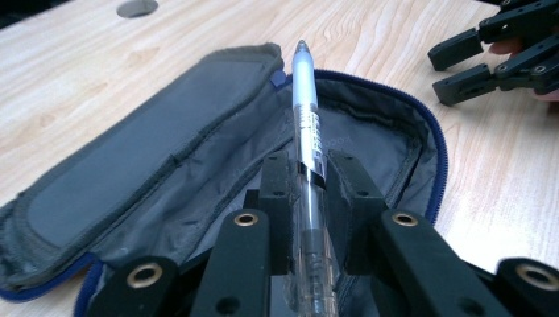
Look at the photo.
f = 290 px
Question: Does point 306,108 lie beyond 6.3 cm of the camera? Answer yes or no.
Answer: Yes

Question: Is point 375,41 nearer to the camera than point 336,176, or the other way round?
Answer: point 336,176

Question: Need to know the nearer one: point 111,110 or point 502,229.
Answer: point 502,229

